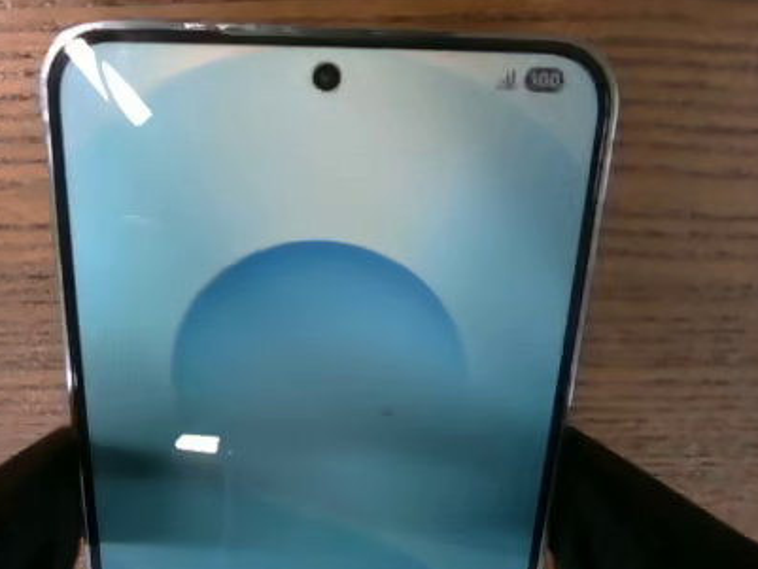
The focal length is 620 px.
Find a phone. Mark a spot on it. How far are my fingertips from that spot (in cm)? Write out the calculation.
Where the fingertips would meet: at (316, 460), depth ≈ 9.5 cm
Phone: at (327, 184), depth ≈ 7.7 cm
Ahead = object depth - fingertip depth = 7.7 - 9.5 = -1.8 cm
Right of the fingertips ≈ 0.2 cm
Down from the fingertips ≈ -4.1 cm
Straight-line distance = √(ahead² + right² + down²) = √((-1.8)² + 0.2² + (-4.1)²) = 4.5 cm
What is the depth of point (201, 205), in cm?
7.8
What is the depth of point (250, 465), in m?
0.088
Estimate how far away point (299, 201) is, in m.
0.078
